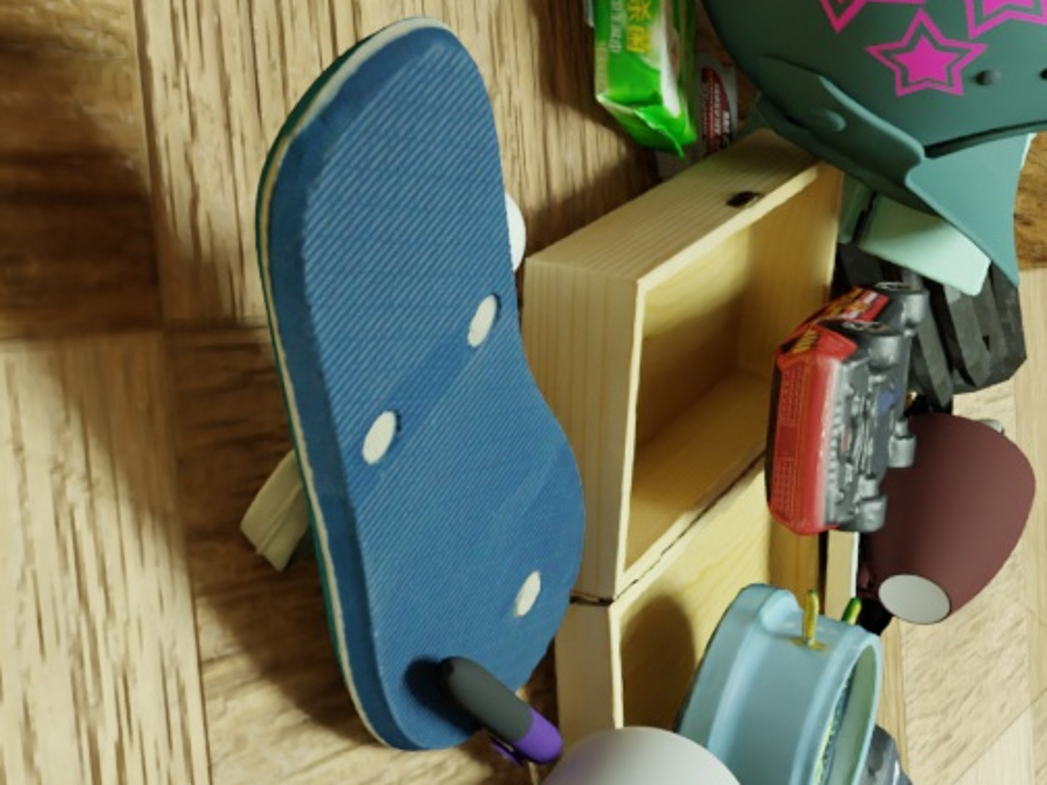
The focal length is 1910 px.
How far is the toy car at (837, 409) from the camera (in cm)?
80.3
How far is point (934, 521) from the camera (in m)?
1.071
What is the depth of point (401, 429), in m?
0.525
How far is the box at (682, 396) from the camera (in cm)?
79.1
